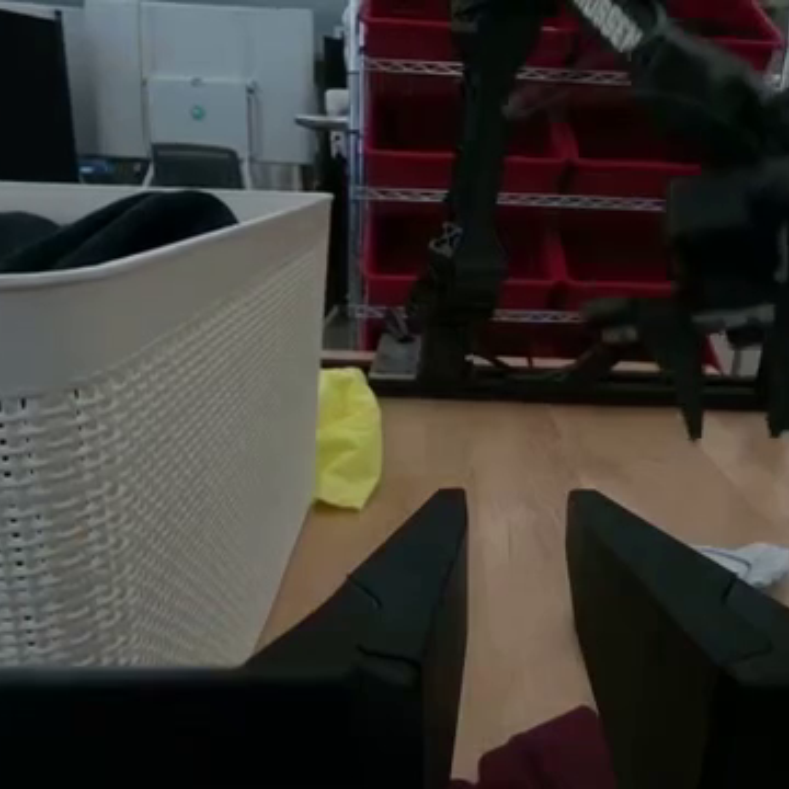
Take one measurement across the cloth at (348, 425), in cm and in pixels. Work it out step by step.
Actual size ≈ 11.5 cm
Edges: (348, 369), (348, 507)
Size in pixels = 507 - 369 = 138 px
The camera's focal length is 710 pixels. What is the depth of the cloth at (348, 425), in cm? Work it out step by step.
Distance from the camera = focal length * actual size / size in pixels = 710 * 11.5 / 138 = 59.2 cm
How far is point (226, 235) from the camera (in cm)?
22.1
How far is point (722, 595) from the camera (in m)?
0.071
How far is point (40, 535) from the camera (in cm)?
17.7
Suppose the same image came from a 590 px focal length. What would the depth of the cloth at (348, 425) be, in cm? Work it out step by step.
Distance from the camera = focal length * actual size / size in pixels = 590 * 11.5 / 138 = 49.2 cm
